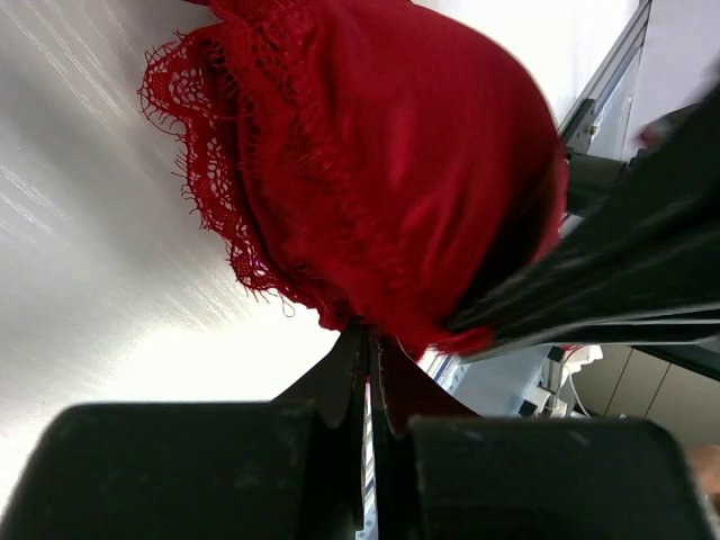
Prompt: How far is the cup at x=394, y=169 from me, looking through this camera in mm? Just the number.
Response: 124

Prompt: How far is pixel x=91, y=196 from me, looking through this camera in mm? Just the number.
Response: 123

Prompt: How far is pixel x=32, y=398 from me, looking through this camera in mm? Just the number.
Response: 129

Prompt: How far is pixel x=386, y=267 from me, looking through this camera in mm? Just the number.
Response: 127

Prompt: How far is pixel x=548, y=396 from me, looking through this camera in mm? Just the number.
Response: 923

